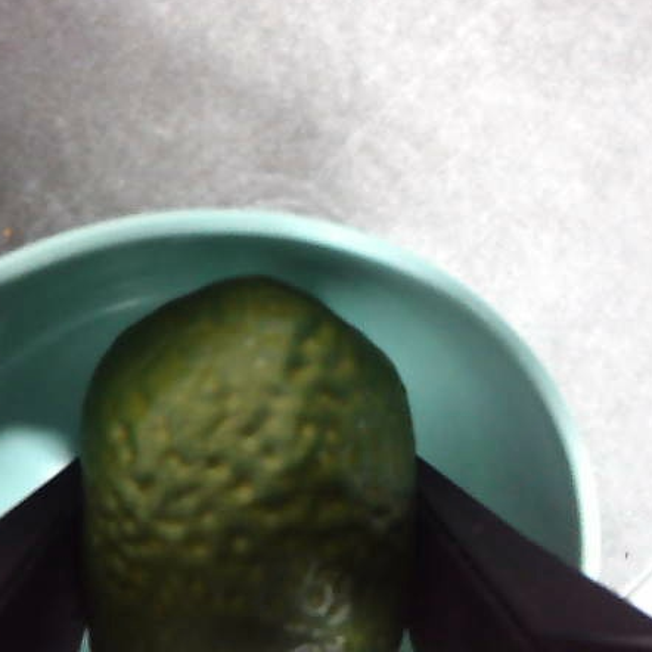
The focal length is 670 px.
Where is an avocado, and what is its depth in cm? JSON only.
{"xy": [247, 429], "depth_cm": 7.7}
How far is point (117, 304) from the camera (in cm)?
13.7
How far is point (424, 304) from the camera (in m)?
0.156
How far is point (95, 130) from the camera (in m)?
0.137
